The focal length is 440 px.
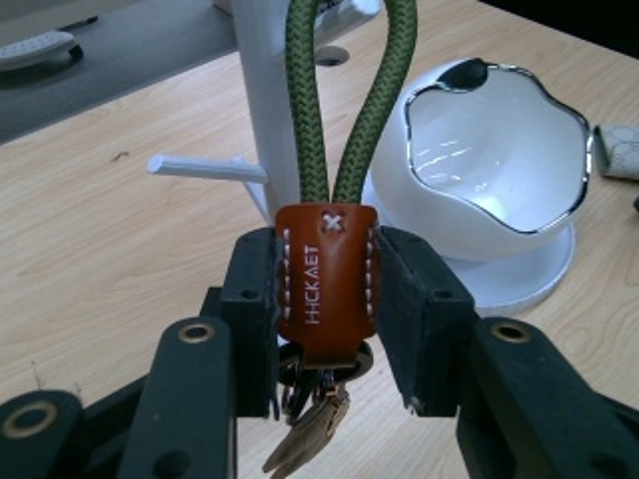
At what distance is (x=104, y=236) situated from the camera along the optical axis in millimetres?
339

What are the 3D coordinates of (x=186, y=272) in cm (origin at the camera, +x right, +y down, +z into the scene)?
(-10.0, 2.5, 31.7)

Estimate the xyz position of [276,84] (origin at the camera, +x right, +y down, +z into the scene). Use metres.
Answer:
(-0.015, -0.055, 0.152)

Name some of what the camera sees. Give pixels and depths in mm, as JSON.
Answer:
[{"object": "thin white peg", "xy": [204, 168], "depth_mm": 154}, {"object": "white bowl", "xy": [500, 170], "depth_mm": 337}]

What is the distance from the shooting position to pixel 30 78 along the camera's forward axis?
5.376 feet

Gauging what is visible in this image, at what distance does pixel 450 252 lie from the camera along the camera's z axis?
0.28 m

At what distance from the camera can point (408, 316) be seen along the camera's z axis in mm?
86

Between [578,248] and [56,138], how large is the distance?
48.0 centimetres

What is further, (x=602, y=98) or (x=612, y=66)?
(x=612, y=66)

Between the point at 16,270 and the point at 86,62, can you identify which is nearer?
the point at 16,270

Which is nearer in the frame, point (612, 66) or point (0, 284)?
point (0, 284)

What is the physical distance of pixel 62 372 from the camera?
267 mm

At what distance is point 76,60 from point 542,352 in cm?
210.0

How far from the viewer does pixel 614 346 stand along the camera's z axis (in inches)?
11.31

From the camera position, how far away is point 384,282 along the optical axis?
100 millimetres

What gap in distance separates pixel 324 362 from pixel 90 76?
75.46 inches

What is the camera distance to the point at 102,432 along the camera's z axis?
0.07 metres
